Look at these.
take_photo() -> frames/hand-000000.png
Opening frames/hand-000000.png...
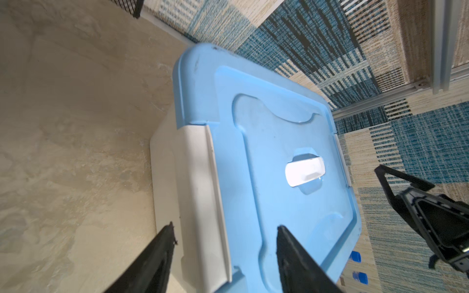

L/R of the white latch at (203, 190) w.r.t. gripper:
left
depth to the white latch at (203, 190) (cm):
11
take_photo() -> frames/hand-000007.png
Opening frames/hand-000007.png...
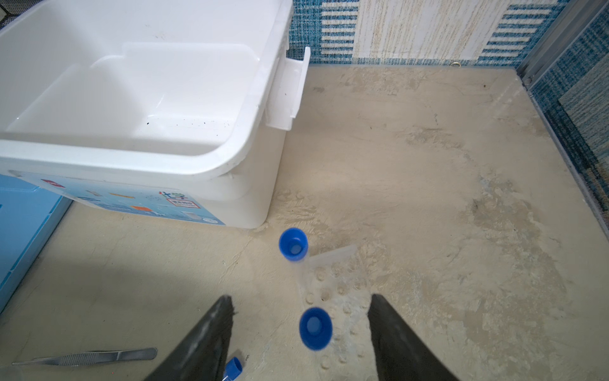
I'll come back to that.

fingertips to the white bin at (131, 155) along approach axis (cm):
7
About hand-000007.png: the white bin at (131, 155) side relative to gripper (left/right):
left
